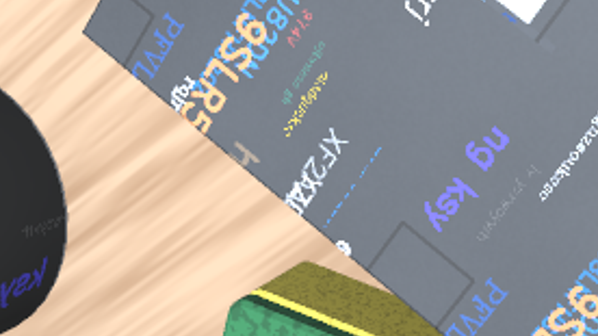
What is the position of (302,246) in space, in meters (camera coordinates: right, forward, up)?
(0.001, 0.254, -0.017)

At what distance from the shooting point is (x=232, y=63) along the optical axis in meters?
0.202

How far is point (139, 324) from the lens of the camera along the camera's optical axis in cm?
27.5

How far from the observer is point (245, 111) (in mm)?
203

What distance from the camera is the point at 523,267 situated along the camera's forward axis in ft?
0.613

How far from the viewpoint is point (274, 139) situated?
20.2 centimetres

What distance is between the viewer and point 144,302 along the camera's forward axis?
0.898ft

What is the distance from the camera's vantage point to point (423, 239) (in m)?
0.193

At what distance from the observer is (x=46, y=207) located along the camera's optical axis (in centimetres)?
26.6

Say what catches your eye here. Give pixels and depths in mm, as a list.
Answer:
- box [596, 53]: 176 mm
